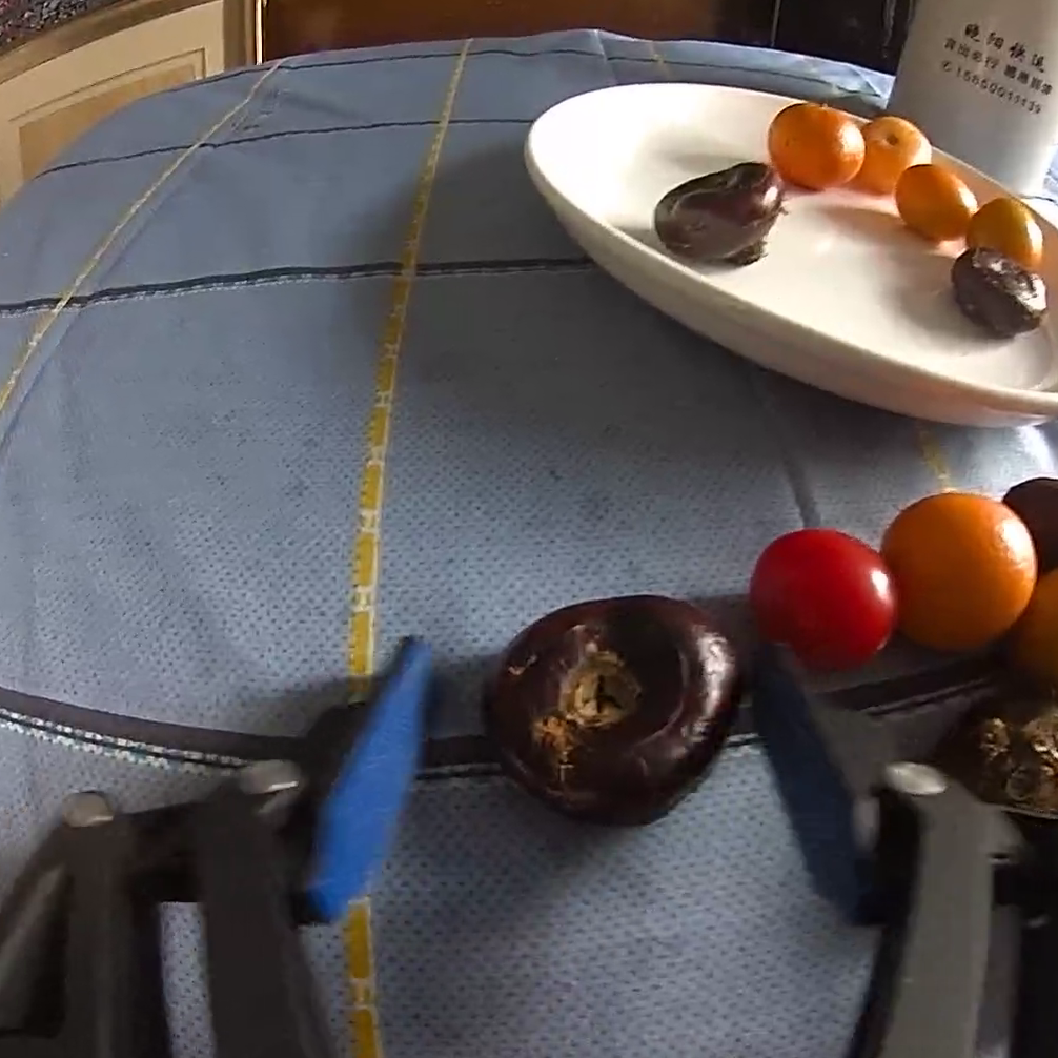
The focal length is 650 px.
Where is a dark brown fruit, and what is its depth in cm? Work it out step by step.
Pixel: (609, 709)
Endpoints: (508, 649), (716, 752)
Apparent span = sqrt((716 - 508)**2 + (752 - 649)**2) = 232 px
Actual span ~ 3.9 cm
Depth = focal length * actual span / apparent span = 650 * 3.9 / 232 = 10.9 cm
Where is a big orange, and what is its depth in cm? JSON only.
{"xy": [959, 556], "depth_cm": 11.6}
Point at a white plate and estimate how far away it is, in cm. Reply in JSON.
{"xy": [849, 305], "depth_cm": 21.0}
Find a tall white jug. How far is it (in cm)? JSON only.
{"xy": [1000, 29], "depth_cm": 28.1}
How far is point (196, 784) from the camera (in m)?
0.10
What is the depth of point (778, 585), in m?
0.12
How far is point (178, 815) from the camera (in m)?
0.07
